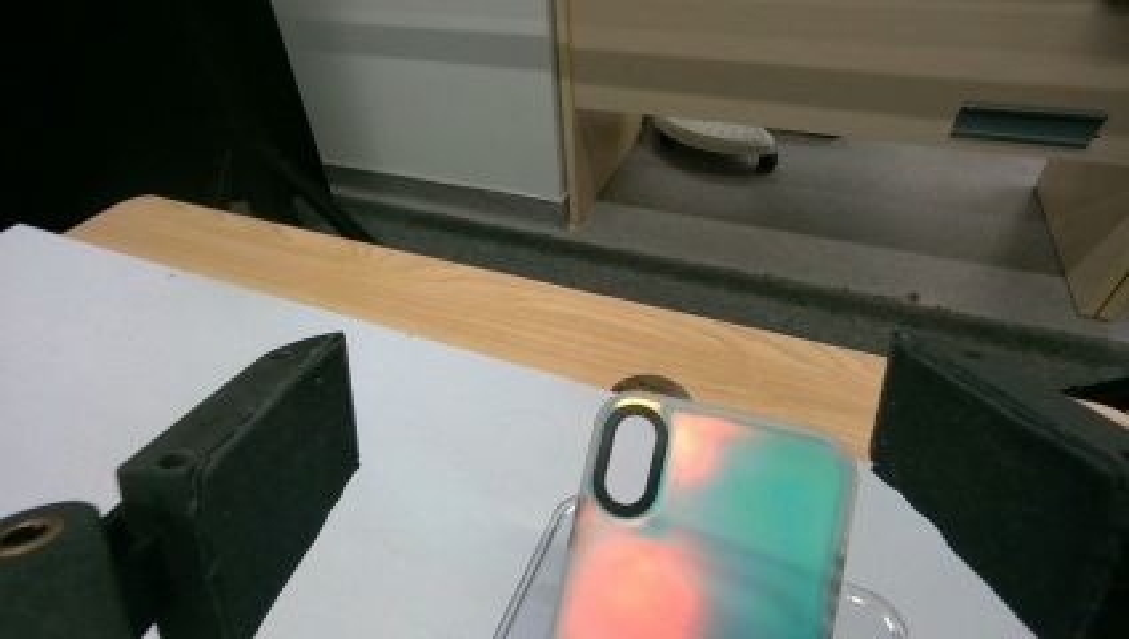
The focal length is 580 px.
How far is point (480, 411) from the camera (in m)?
0.305
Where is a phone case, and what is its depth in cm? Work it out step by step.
Pixel: (706, 541)
Endpoints: (582, 512), (845, 553)
Apparent size = √((845 − 582)² + (553 − 512)²) = 266 px
Physical size ≈ 7.0 cm
Distance from the camera = focal length × physical size ÷ apparent size = 580 × 7.0 ÷ 266 = 15.3 cm
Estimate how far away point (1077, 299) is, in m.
1.229
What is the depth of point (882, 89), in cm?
107.0
